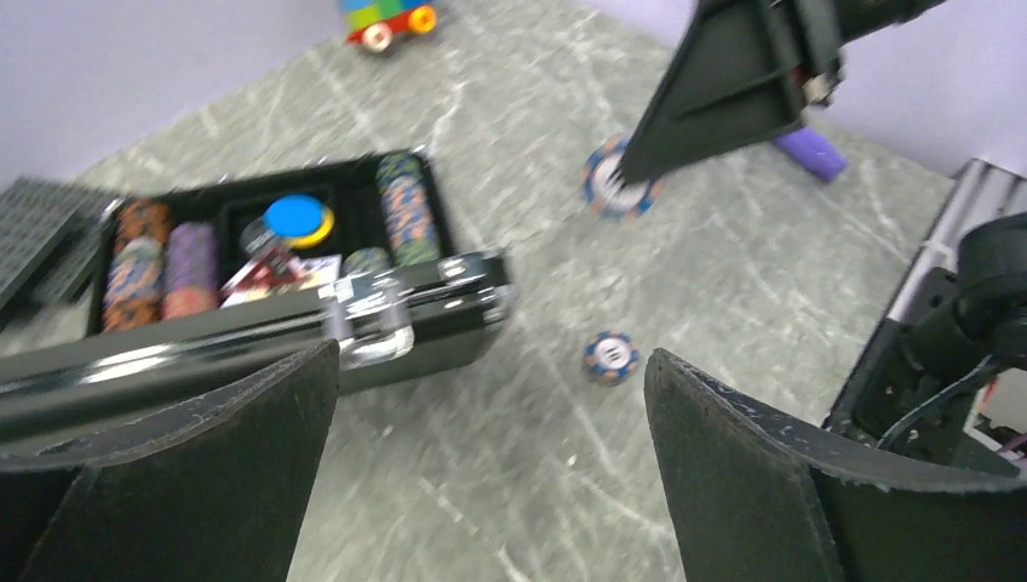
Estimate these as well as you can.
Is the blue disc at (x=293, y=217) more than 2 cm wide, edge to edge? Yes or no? yes
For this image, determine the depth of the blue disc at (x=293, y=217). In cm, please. Estimated at 48.4 cm.
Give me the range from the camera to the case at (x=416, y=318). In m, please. That's 0.203 m.
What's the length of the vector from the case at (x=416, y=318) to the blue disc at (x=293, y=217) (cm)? Close to 33.6 cm.
